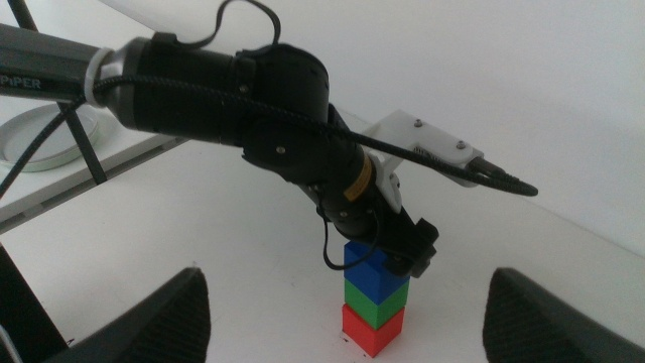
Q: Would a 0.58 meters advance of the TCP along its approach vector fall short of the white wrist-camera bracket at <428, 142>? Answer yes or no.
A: No.
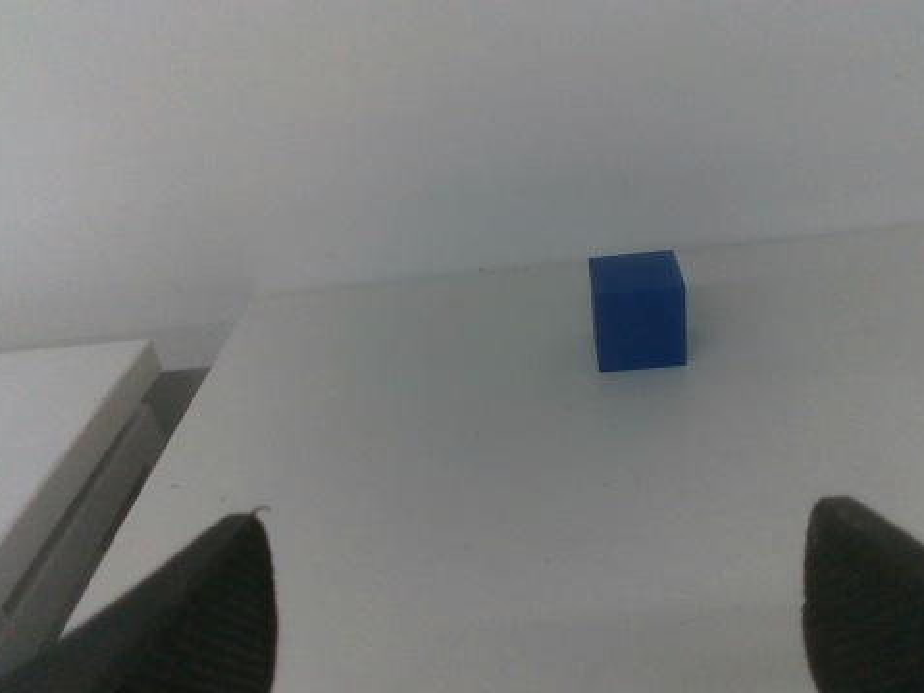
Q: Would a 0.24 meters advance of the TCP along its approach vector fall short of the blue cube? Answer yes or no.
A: Yes.
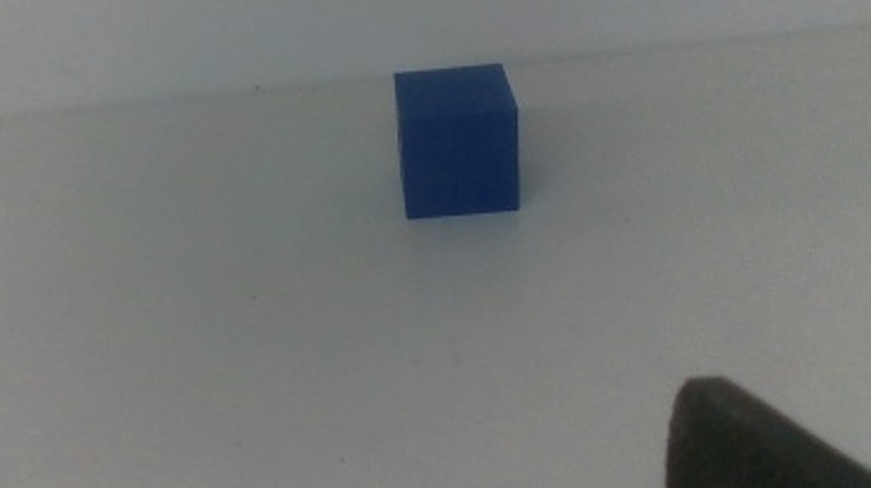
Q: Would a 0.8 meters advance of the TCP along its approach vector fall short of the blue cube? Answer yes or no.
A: No.
